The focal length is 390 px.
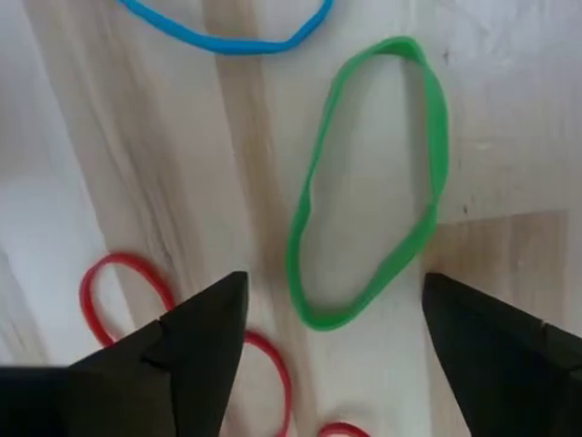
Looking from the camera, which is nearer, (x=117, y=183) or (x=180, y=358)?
(x=180, y=358)

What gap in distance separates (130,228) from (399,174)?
0.07 meters

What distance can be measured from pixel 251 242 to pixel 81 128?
0.165ft

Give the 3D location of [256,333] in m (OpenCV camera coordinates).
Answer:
(-0.010, 0.033, 0.112)

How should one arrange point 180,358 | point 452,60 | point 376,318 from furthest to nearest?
1. point 376,318
2. point 452,60
3. point 180,358

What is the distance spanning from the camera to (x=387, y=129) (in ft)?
0.29

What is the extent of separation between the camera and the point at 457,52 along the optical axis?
8.3 centimetres

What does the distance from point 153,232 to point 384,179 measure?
0.06 m

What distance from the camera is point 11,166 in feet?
0.34

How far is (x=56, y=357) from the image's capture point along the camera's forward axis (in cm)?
12.4

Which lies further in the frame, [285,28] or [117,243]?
[117,243]

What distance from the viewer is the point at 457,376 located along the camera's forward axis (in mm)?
86

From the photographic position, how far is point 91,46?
9.1 centimetres

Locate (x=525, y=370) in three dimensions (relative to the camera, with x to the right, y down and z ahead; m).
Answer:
(0.039, 0.025, 0.064)

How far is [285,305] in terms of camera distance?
0.11 m

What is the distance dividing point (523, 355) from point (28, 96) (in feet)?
0.39

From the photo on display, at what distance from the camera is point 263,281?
0.349ft
